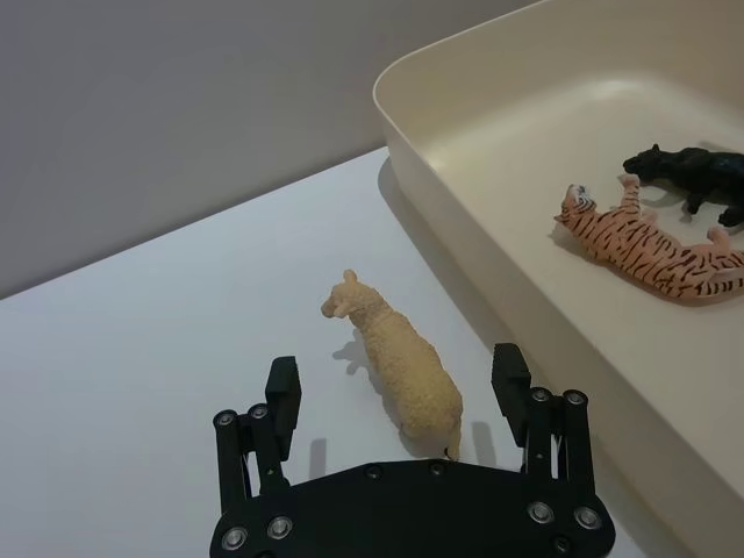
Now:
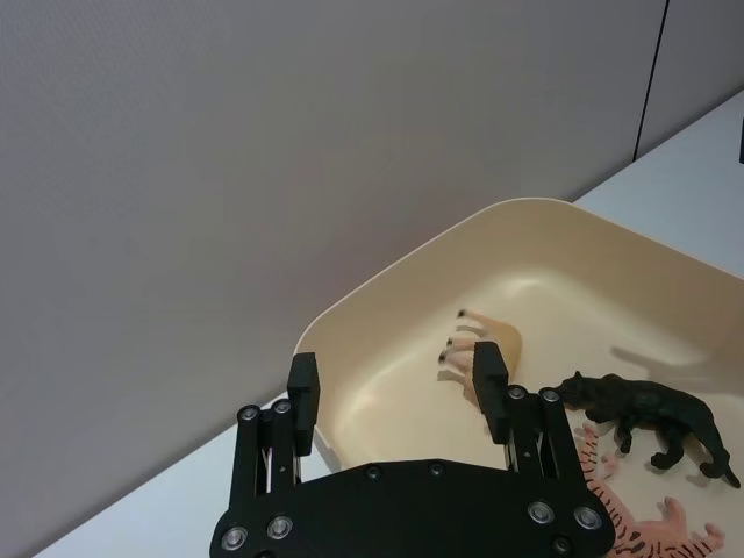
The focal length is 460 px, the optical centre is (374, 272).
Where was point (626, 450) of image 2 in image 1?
[691, 212]
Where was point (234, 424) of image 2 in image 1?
[307, 178]
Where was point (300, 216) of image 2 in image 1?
out of view
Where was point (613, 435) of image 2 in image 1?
[681, 206]
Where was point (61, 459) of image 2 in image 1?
[161, 153]
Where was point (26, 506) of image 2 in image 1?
[131, 190]
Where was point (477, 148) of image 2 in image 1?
out of view
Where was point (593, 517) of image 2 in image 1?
on the gripper
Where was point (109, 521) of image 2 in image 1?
[193, 229]
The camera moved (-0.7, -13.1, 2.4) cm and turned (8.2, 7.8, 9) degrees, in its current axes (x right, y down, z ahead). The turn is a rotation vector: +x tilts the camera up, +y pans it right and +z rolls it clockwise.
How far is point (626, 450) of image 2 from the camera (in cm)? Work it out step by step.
Same point in image 1: (691, 212)
Lens distortion: small
With the camera's turn undone = (691, 212) rotated by (-8.2, -7.8, -9) degrees = (596, 240)
Parallax in y = 240 - 450 = -210 px
Pixels from centre = 240 - 272 = -32 px
Depth = (focal length * move down - pixels from centre * move ahead) / parallax = (460 * (-13.1) - (-32) * 2.4) / (-210) = (-6026 - (-76.8)) / (-210) = -5949.2 / (-210) = 28.3 cm
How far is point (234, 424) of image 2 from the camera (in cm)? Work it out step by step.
Same point in image 1: (307, 178)
Lens distortion: small
With the camera's turn undone = (307, 178) rotated by (-8.2, -7.8, -9) degrees = (234, 260)
Parallax in y = 260 - 424 = -164 px
Pixels from centre = 260 - 272 = -12 px
Depth = (focal length * move down - pixels from centre * move ahead) / parallax = (460 * (-13.1) - (-12) * 2.4) / (-164) = (-6026 - (-28.8)) / (-164) = -5997.2 / (-164) = 36.6 cm
